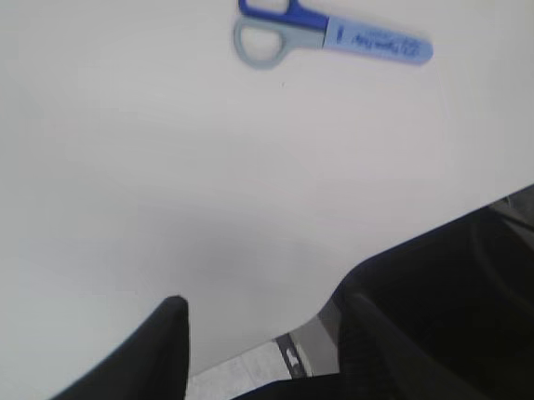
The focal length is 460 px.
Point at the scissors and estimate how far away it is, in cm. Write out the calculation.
Position in the image: (300, 27)
Opposite edges: (233, 34), (403, 34)
Size in the image = 403 − 233 = 170 px
Actual size ≈ 10.2 cm
Distance from the camera = focal length × actual size ÷ size in the image = 460 × 10.2 ÷ 170 = 27.6 cm
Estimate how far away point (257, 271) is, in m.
0.310
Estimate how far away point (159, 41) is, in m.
0.278
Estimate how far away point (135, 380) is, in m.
0.079
